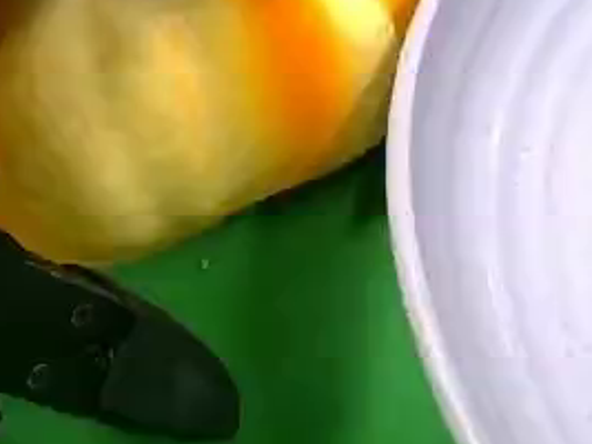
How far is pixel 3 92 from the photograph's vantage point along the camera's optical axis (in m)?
0.113

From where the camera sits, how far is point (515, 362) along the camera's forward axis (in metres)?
0.115

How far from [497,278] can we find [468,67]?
3.1 cm

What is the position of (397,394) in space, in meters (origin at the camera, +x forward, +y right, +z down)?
(0.126, 0.013, 0.023)

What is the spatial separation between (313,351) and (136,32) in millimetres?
53

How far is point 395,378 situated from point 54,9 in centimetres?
6.9

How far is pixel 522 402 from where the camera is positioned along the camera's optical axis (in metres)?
0.112

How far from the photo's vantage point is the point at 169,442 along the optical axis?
12.8 centimetres

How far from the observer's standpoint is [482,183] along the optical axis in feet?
0.418

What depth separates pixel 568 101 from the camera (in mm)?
137

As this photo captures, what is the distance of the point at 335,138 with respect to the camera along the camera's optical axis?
0.130 m

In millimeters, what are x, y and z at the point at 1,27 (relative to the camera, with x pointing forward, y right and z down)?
(110, -39, -26)

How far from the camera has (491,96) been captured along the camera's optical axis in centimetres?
13.2

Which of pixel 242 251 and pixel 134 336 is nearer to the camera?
pixel 134 336

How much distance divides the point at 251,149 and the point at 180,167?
0.035ft

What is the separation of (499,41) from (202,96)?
47 mm

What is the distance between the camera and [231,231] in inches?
5.75

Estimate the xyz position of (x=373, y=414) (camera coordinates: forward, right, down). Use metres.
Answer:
(0.125, 0.010, 0.026)
